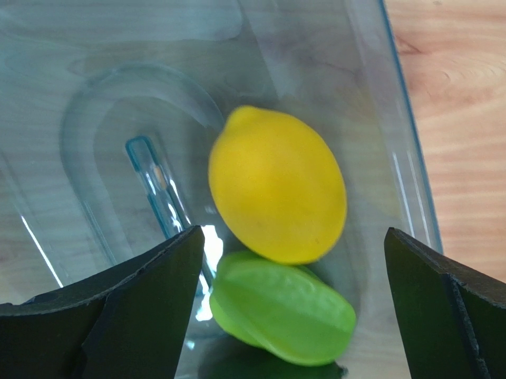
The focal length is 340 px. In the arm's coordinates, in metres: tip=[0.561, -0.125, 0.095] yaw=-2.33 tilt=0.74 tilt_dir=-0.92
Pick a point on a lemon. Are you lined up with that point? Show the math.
Lemon: at (277, 185)
Where the gripper would land if lowered vertically: (288, 224)
Error right in the picture: about -0.006 m
Error up in the picture: about 0.021 m
Picture right, in the arm's axes = (cos(yaw), sin(yaw)) = (cos(-2.33), sin(-2.33)) = (-0.688, -0.725)
Picture up, in the arm's axes = (-sin(yaw), cos(yaw)) = (0.725, -0.688)
Move = error right * picture right + error up * picture up = -0.006 * (-0.688, -0.725) + 0.021 * (0.725, -0.688) = (0.019, -0.010) m
New position = tip + move = (0.561, -0.125) + (0.019, -0.010) = (0.580, -0.135) m
Length of the move = sqrt(0.019^2 + (-0.010)^2) = 0.021 m
Lined up (within 0.02 m)? 0.021 >= 0.02, so no
